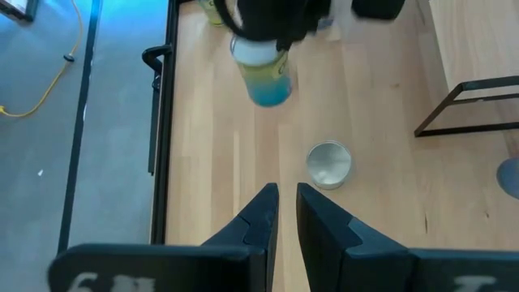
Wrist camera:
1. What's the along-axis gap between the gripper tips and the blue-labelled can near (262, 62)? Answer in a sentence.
The forward distance from the fingertips along the tool axis to the blue-labelled can near (262, 62) is 21.9 centimeters.
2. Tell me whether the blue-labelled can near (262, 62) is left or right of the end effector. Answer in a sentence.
Relative to my fingers, the blue-labelled can near (262, 62) is on my left.
